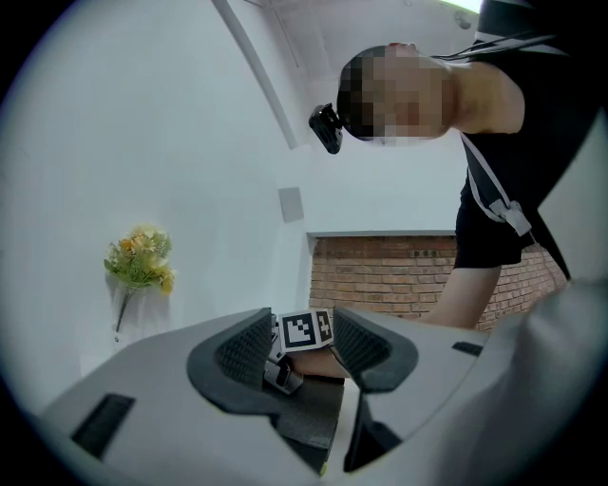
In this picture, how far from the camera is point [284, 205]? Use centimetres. 93.2
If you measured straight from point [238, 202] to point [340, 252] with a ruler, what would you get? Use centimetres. 71.7
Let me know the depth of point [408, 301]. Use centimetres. 72.0
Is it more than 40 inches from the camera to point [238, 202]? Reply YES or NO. NO
